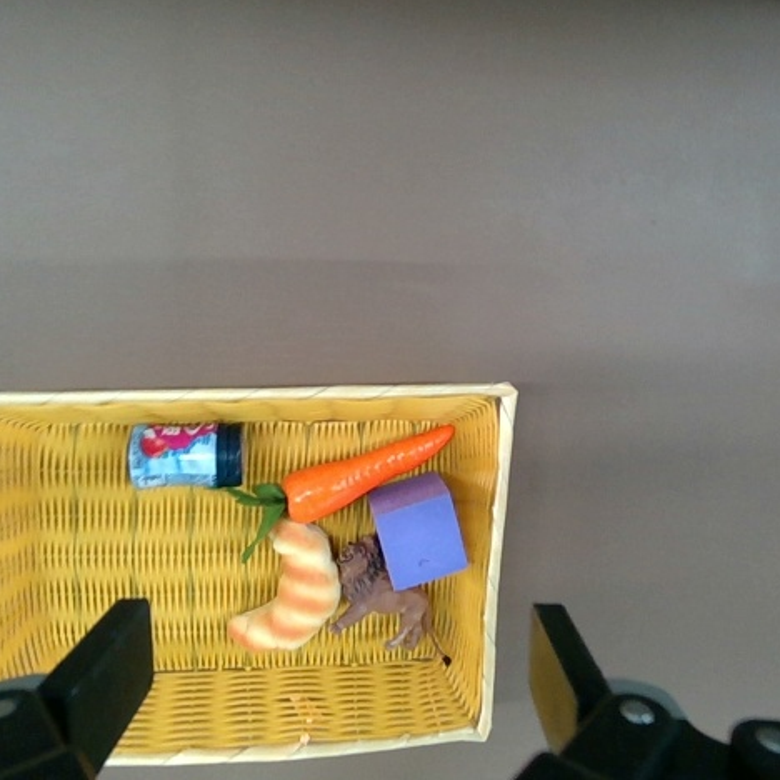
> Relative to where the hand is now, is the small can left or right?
left
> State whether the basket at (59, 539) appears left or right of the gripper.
left
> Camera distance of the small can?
~456 mm
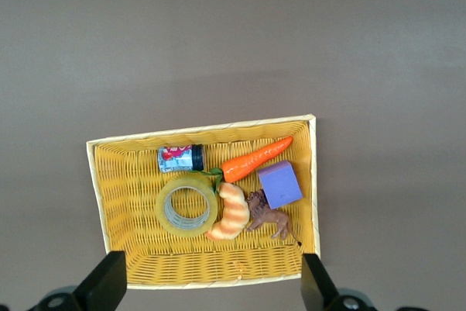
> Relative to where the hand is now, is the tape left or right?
left
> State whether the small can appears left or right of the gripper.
left
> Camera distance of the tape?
~550 mm
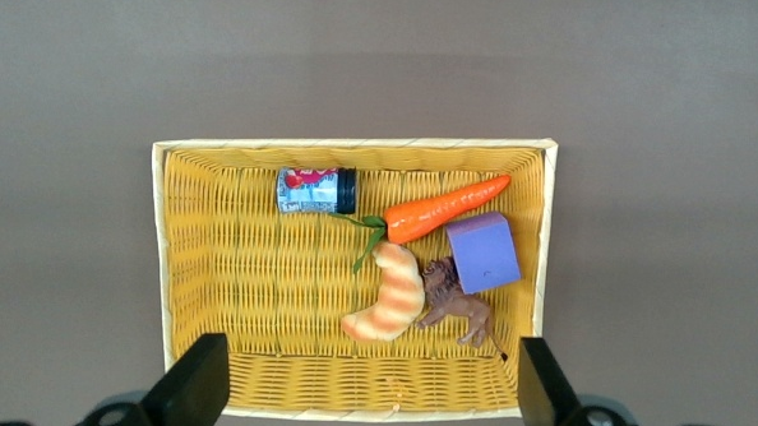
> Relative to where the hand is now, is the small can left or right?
left
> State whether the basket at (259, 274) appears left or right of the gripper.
left
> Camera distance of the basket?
~552 mm
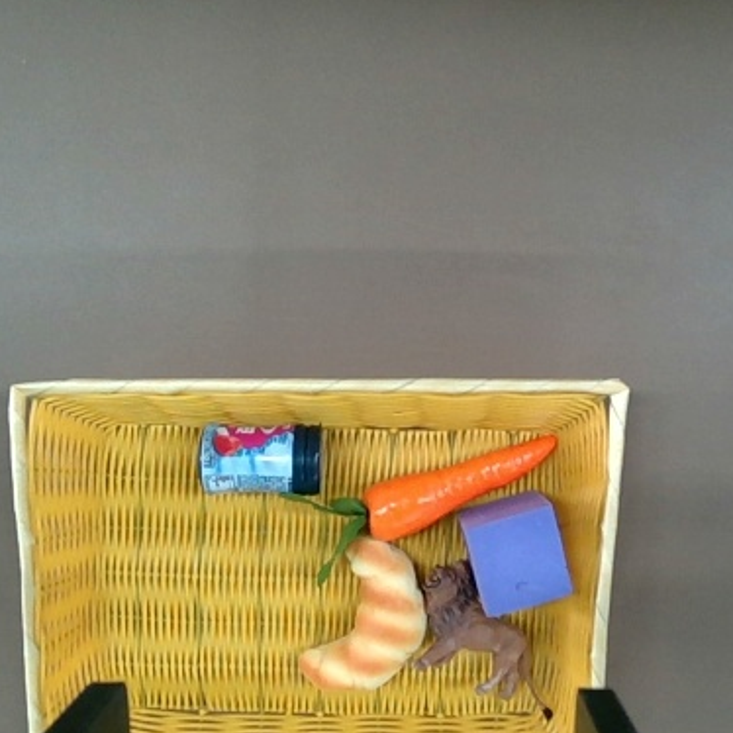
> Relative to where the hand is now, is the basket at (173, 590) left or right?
left
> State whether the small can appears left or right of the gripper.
left
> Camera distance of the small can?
~497 mm
